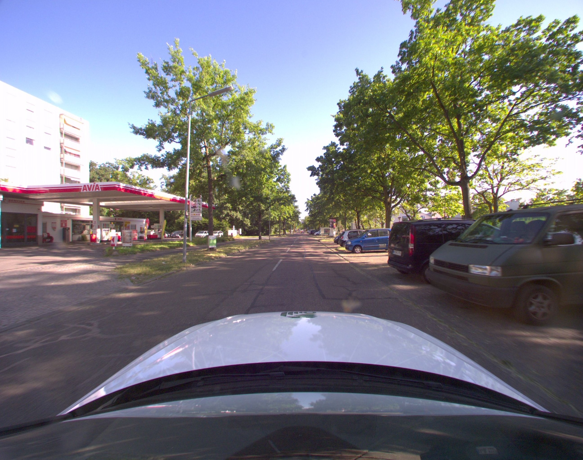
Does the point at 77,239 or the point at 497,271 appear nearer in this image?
the point at 497,271

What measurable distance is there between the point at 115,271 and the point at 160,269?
1.78 metres

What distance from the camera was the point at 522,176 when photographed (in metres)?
16.3

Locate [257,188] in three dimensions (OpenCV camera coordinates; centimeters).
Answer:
(-511, -540, 2948)

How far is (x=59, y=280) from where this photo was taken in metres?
7.62

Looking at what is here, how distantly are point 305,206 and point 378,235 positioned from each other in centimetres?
5028

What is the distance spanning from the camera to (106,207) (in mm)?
30064

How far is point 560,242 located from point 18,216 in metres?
37.5

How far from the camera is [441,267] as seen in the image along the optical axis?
4.47 meters

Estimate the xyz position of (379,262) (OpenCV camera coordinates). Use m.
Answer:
(3.81, 1.52, 9.93)

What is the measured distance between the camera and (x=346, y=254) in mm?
13656

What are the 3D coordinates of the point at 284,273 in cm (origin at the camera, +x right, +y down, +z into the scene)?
(-38, 158, 780)

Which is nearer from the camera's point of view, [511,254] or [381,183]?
[511,254]

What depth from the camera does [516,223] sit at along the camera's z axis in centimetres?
486

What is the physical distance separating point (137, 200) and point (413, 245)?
1063 inches

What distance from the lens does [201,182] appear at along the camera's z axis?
17.7 m

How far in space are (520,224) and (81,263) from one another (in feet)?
55.5

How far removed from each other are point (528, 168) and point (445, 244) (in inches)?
703

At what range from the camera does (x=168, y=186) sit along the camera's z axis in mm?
58589

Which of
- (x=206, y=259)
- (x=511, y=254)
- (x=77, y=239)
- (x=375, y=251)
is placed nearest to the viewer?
(x=511, y=254)

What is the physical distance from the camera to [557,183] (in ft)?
56.2

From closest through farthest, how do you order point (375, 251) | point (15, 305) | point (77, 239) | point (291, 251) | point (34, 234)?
point (15, 305) → point (375, 251) → point (291, 251) → point (34, 234) → point (77, 239)

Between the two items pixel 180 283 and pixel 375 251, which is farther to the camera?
pixel 375 251
